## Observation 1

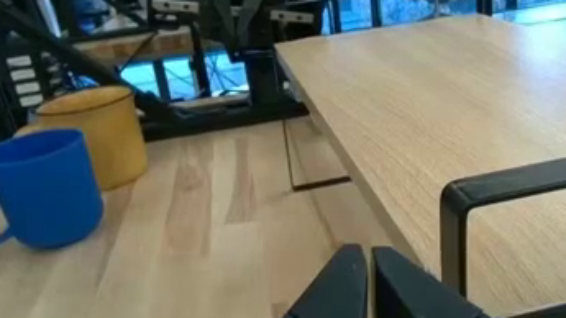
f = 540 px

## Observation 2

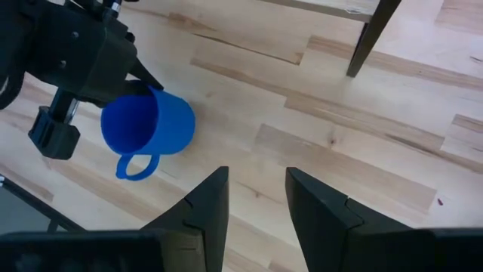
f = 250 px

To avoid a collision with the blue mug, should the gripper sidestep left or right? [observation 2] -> right
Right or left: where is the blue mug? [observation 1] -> left
